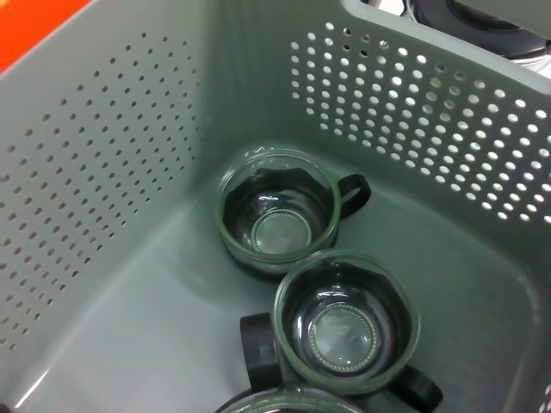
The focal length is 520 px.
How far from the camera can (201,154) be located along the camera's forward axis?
1.161ft

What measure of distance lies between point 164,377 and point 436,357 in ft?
0.523

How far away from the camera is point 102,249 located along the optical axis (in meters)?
0.319

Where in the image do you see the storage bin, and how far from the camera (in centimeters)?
(112, 172), 29.0 centimeters

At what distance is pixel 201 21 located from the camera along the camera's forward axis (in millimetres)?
280

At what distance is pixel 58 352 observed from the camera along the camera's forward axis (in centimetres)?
32.5

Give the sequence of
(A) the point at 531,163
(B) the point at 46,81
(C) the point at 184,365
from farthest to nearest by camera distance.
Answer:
(C) the point at 184,365 → (A) the point at 531,163 → (B) the point at 46,81

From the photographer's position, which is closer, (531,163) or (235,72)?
(531,163)

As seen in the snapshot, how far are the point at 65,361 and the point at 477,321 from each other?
9.76 inches

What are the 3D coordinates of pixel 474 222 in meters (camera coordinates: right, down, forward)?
(0.127, 0.007, 0.328)

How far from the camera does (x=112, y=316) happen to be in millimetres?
333

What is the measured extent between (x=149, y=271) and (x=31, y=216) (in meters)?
0.103

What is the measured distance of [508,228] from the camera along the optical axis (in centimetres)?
31.2

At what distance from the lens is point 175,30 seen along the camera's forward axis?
0.271 m

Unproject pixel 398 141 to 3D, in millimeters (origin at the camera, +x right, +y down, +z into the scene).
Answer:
(76, -41, 313)

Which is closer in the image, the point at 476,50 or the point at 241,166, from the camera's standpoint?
the point at 476,50

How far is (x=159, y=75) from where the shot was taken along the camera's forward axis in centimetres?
28.0

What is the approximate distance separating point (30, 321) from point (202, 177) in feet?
0.466
